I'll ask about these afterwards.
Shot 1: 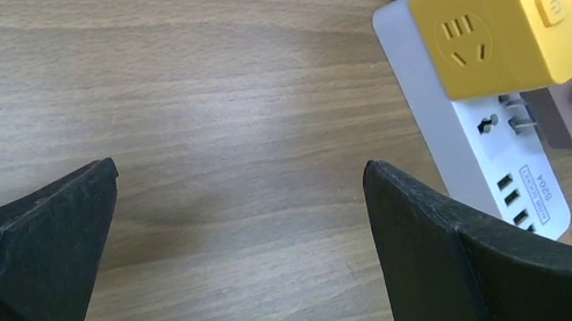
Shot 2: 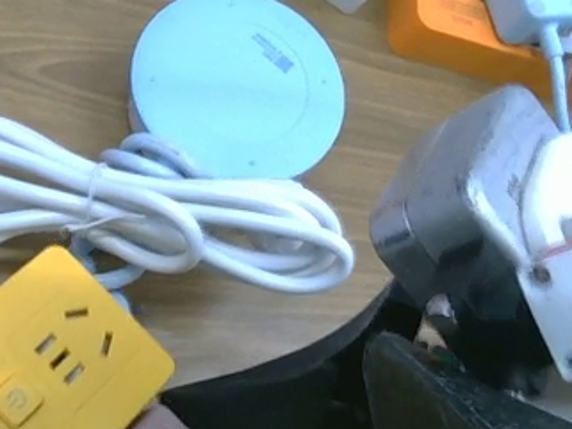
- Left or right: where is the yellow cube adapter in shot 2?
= left
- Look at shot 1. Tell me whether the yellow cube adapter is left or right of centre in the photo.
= right
